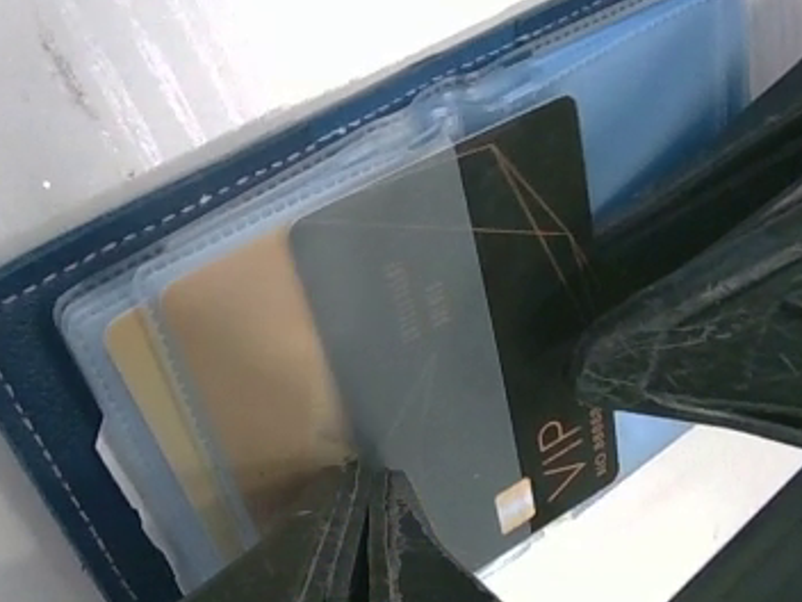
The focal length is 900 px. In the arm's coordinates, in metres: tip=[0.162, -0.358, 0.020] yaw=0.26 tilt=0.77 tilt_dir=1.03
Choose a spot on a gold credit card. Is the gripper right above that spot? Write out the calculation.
Gold credit card: pixel (235, 315)
Going straight down, the gripper lands at: (329, 449)
Offset right in the image ≈ -0.020 m
Offset up in the image ≈ 0.031 m
Image right, in the arm's axes = (cos(yaw), sin(yaw)) = (cos(0.26), sin(0.26)) = (0.966, 0.257)
Image up, in the arm's axes = (-sin(yaw), cos(yaw)) = (-0.257, 0.966)
Move = offset right · image right + offset up · image up = -0.020 · (0.966, 0.257) + 0.031 · (-0.257, 0.966) = (-0.027, 0.025) m
New position = tip + move = (0.162, -0.358) + (-0.027, 0.025) = (0.135, -0.333) m
Length of the move = √((-0.027)² + 0.025²) = 0.037 m
Lined up (within 0.02 m)? 0.037 ≥ 0.02, so no
